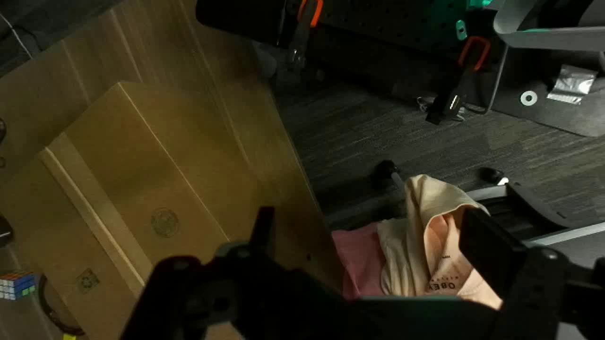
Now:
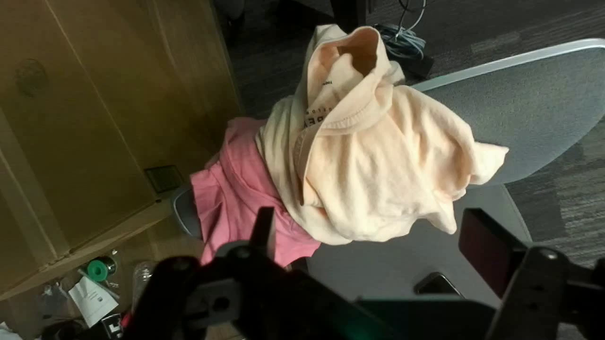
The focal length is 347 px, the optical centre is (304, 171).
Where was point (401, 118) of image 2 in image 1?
hidden
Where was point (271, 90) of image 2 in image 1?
[309, 137]
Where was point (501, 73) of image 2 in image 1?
[586, 239]
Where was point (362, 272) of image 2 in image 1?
hidden
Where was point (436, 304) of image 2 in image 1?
on the gripper
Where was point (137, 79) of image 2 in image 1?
[236, 198]
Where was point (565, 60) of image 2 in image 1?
out of view
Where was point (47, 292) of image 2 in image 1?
out of view
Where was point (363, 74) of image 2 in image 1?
hidden
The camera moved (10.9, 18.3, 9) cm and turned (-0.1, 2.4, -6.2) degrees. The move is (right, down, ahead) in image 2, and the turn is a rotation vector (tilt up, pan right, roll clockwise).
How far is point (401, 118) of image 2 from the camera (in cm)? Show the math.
Same point in image 1: hidden, so can't triangulate
Depth ~ 29.8 cm
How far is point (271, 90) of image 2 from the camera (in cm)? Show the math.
Same point in image 1: (309, 137)
Lens distortion: small
Without the rotation = (309, 137) rotated by (0.1, -2.4, 6.2) degrees = (298, 136)
Parallax in y = 136 - 90 = 46 px
Pixels from centre = 136 - 171 = -35 px
Depth = (focal length * move down - pixels from centre * move ahead) / parallax = (347 * 18.3 - (-35) * 9) / 46 = (6350.1 - (-315)) / 46 = 6665.1 / 46 = 144.9 cm
